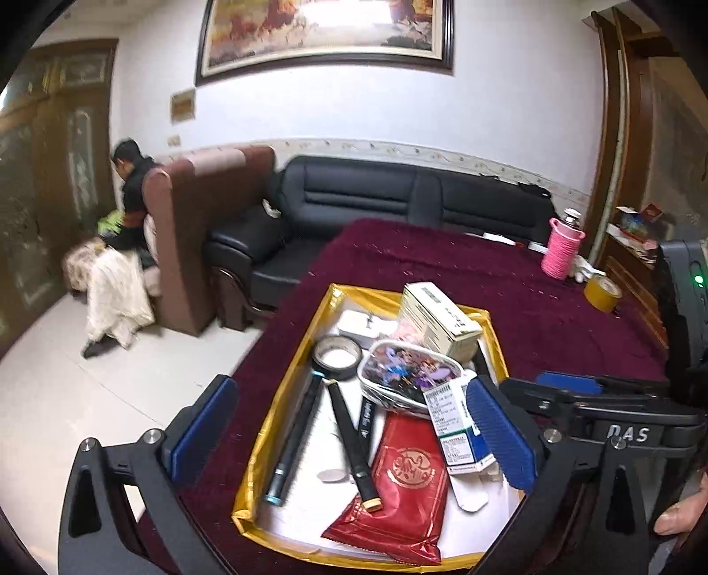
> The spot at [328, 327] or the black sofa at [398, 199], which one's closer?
The spot at [328, 327].
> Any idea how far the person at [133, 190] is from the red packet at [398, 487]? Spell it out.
One hundred forty-five centimetres.
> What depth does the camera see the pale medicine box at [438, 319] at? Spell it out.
Twenty-seven centimetres.
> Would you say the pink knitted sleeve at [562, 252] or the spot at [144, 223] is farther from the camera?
The spot at [144, 223].
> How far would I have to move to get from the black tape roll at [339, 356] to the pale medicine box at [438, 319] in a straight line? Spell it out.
Twelve centimetres.
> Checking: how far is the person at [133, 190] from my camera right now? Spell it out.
Ninety centimetres.
